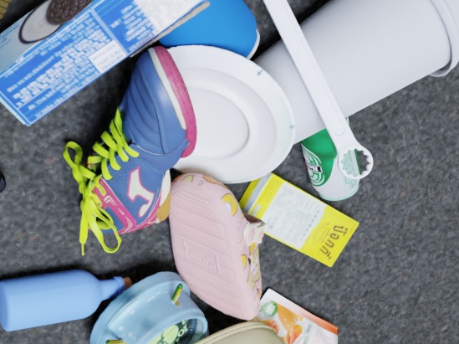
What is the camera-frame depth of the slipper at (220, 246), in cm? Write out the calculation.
Opposite edges: (215, 179), (215, 308)
Physical span across the line of sight: about 12.9 cm
Apparent span = 308 - 179 = 129 px
Focal length: about 770 px
Depth = focal length * physical span / apparent span = 770 * 12.9 / 129 = 77.0 cm
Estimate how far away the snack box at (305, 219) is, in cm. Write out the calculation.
Opposite edges: (245, 189), (344, 247)
Physical span across the line of sight: about 12.5 cm
Apparent span = sqrt((344 - 245)^2 + (247 - 189)^2) = 115 px
Depth = focal length * physical span / apparent span = 770 * 12.5 / 115 = 83.7 cm
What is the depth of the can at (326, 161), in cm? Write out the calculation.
Opposite edges: (326, 129), (326, 200)
Physical span across the line of sight: about 7.5 cm
Apparent span = 200 - 129 = 71 px
Depth = focal length * physical span / apparent span = 770 * 7.5 / 71 = 81.3 cm
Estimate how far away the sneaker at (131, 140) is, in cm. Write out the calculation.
Opposite edges: (161, 46), (81, 253)
Physical span across the line of sight: about 18.4 cm
Apparent span = sqrt((161 - 81)^2 + (253 - 46)^2) = 222 px
Depth = focal length * physical span / apparent span = 770 * 18.4 / 222 = 63.8 cm
